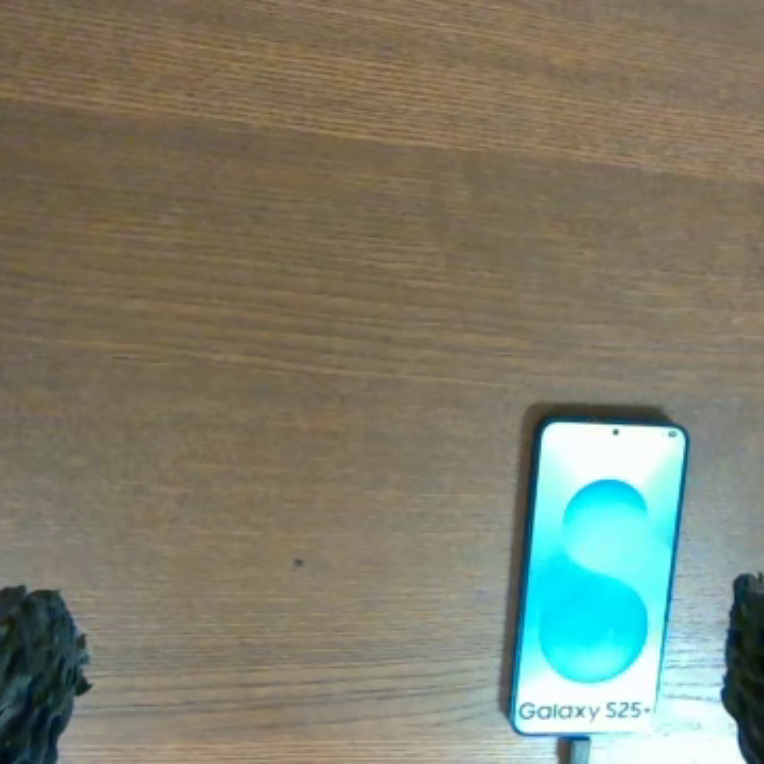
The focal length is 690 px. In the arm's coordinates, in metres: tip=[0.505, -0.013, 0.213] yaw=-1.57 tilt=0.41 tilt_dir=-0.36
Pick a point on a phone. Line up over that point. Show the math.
Phone: pixel (597, 578)
Where the gripper would land: (331, 420)
Error right in the image ≈ 0.127 m
Error up in the image ≈ -0.077 m
Image right, in the arm's axes = (cos(yaw), sin(yaw)) = (cos(-1.57), sin(-1.57)) = (0.001, -1.000)
Image up, in the arm's axes = (-sin(yaw), cos(yaw)) = (1.000, 0.001)
Move = error right * image right + error up * image up = 0.127 * (0.001, -1.000) + (-0.077) * (1.000, 0.001) = (-0.077, -0.127) m
Target = tip + move = (0.505, -0.013) + (-0.077, -0.127) = (0.428, -0.140) m
Distance to move = sqrt((-0.077)^2 + (-0.127)^2) = 0.149 m
Lined up before the move (within 0.02 m)? 0.149 >= 0.02, so no
